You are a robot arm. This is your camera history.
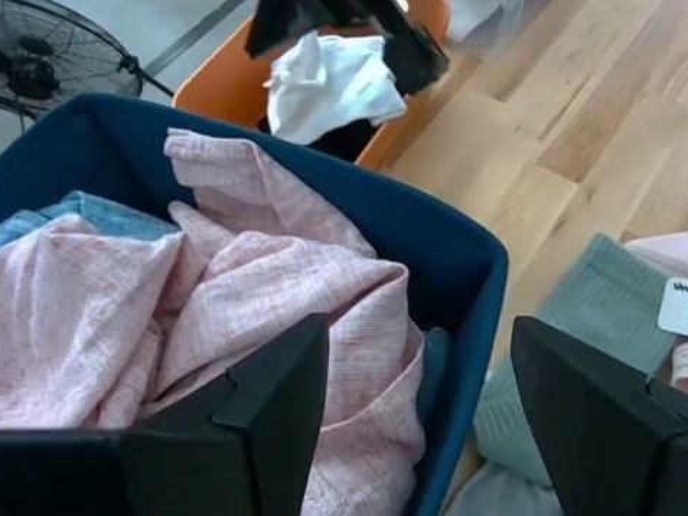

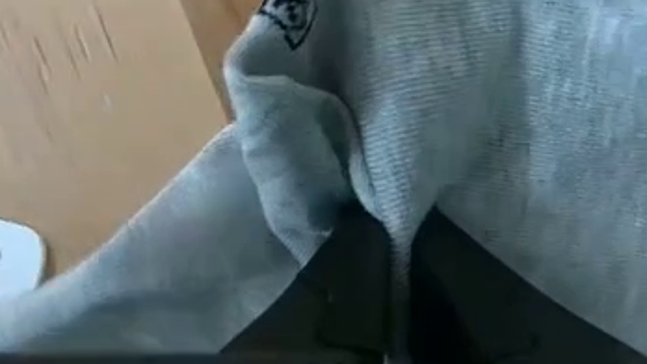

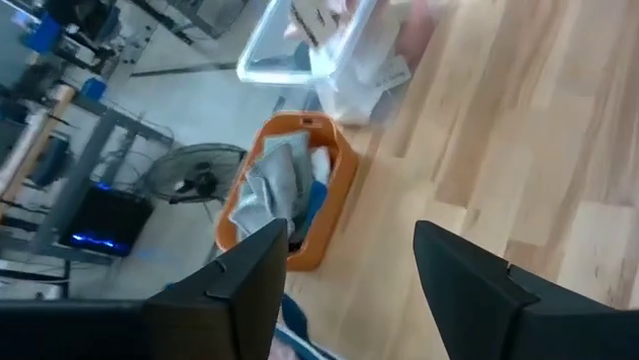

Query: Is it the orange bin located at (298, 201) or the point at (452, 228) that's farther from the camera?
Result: the orange bin located at (298, 201)
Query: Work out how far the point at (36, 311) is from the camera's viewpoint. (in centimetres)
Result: 3.5 centimetres
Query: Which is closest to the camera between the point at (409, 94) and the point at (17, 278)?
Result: the point at (409, 94)
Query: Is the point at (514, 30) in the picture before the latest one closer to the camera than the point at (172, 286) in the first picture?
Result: yep
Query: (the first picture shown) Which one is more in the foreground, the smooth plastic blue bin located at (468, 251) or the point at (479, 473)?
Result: the smooth plastic blue bin located at (468, 251)
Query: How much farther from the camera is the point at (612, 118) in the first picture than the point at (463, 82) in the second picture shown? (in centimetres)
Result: 27.9 centimetres
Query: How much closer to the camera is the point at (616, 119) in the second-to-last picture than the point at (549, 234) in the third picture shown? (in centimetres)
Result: 18.4 centimetres
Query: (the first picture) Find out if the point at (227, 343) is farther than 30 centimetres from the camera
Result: nope
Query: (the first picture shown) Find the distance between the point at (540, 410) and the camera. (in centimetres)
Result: 8.7 centimetres
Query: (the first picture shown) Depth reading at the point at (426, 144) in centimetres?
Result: 39.4 centimetres
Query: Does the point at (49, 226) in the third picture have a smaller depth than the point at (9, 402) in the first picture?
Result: nope
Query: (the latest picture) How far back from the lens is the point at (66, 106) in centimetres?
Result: 244.6 centimetres
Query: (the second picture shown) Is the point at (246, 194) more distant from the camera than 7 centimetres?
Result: yep
